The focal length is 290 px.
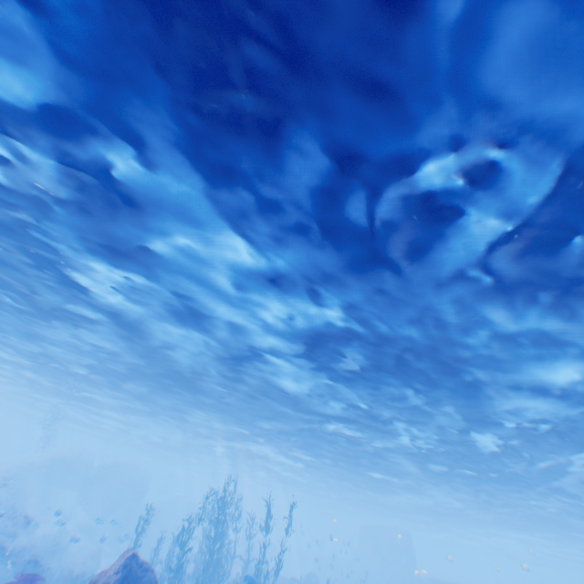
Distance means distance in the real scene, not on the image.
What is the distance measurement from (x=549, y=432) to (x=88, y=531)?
43.8 meters

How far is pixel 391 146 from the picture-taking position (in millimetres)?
6184

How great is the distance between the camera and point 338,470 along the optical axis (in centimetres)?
3077

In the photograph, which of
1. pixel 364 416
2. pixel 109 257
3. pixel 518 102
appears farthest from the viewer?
pixel 364 416

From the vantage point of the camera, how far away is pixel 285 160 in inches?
272

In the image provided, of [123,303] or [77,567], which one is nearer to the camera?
[123,303]

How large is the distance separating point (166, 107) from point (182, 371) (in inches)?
629

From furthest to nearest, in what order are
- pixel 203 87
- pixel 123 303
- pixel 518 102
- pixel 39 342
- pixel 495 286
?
pixel 39 342
pixel 123 303
pixel 495 286
pixel 203 87
pixel 518 102

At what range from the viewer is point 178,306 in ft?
42.3

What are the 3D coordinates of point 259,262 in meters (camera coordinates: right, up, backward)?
(-1.08, 0.98, -9.70)

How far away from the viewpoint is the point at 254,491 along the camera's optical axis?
65562 millimetres

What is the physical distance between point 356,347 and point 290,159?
26.8ft

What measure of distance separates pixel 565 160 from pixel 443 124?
97.4 inches

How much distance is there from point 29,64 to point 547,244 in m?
12.7

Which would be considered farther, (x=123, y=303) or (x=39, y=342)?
(x=39, y=342)

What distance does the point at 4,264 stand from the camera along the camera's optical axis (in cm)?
1341

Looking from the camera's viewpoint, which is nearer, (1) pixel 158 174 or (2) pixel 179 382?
(1) pixel 158 174

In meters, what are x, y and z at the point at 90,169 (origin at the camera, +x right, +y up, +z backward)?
(-5.73, 3.50, -8.32)

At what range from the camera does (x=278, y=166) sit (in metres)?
7.05

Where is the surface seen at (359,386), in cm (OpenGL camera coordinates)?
(345, -485, -1500)

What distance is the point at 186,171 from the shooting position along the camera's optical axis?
25.2 ft

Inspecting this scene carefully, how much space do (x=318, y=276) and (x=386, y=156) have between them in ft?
13.9

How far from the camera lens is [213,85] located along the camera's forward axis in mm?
6043
